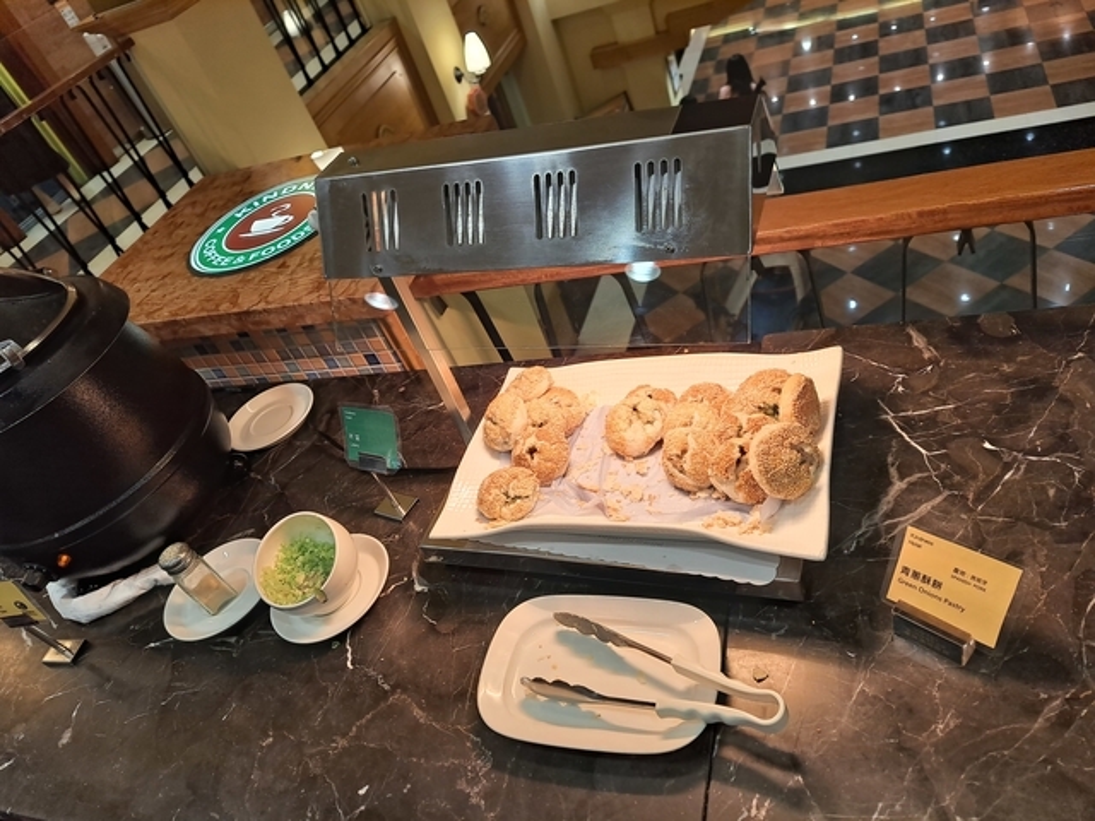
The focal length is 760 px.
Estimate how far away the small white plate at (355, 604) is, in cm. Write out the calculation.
Edge pixels: (282, 639), (385, 547)
Actual size ≈ 16.7 cm
Size in the image = √((385 − 282)² + (639 − 547)²) = 138 px
Depth = focal length × actual size ÷ size in the image = 760 × 16.7 ÷ 138 = 92.0 cm
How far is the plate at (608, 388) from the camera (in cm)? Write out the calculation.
Edge pixels: (465, 450), (831, 470)
Actual size ≈ 40.3 cm
Size in the image = √((831 − 465)² + (470 − 450)²) = 367 px
Depth = focal length × actual size ÷ size in the image = 760 × 40.3 ÷ 367 = 83.5 cm
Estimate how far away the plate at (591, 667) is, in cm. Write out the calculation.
Edge pixels: (480, 669), (717, 694)
Actual size ≈ 23.0 cm
Size in the image = √((717 − 480)² + (694 − 669)²) = 238 px
Depth = focal length × actual size ÷ size in the image = 760 × 23.0 ÷ 238 = 73.4 cm
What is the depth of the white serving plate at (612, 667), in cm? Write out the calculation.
Edge pixels: (480, 670), (716, 691)
Actual size ≈ 22.8 cm
Size in the image = √((716 − 480)² + (691 − 670)²) = 237 px
Depth = focal length × actual size ÷ size in the image = 760 × 22.8 ÷ 237 = 73.1 cm
